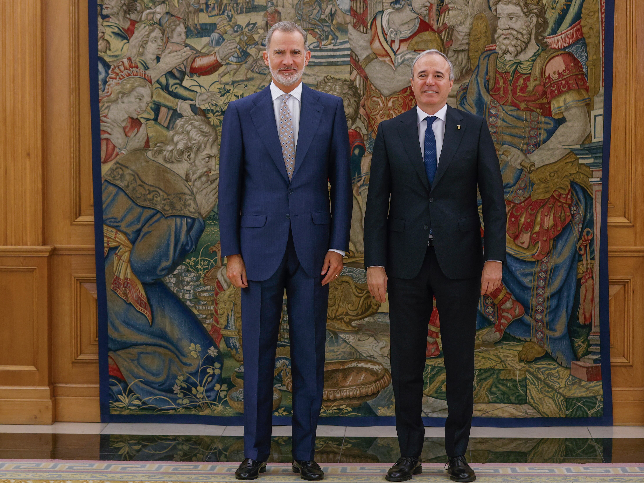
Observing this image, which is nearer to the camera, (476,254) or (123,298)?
(476,254)

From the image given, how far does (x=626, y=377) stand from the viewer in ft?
12.0

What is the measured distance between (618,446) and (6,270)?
332cm

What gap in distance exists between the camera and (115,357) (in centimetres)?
373

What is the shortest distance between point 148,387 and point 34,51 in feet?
6.35

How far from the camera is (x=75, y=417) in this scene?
377 cm

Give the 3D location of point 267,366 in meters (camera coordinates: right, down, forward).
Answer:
(-0.23, 0.54, 2.90)

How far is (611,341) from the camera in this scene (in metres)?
3.65

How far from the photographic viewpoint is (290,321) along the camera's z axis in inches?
114

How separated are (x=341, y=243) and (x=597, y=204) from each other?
61.4 inches

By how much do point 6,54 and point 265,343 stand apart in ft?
7.22

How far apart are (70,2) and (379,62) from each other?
1732mm

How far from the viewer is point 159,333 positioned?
3712 mm

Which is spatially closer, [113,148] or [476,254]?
[476,254]

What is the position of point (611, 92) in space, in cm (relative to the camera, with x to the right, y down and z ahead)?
(152, -78, 352)

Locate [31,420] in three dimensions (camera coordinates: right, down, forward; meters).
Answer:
(-1.60, 0.98, 3.70)

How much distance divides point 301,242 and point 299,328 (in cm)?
37

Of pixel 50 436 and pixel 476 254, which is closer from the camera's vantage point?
pixel 476 254

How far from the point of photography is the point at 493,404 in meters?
3.62

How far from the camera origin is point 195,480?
9.45ft

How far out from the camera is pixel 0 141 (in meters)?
3.68
